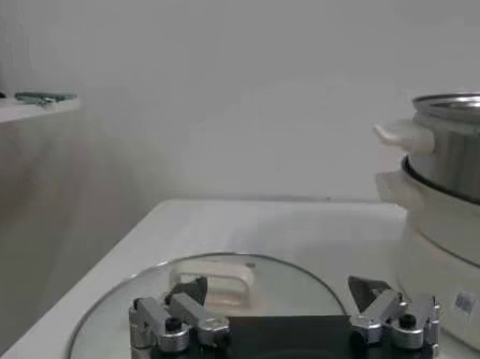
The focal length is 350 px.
The physical width of the white handle at (402, 134) comes out to 4.9 cm.
The camera depth at the white handle at (402, 134) is 33.7 cm.
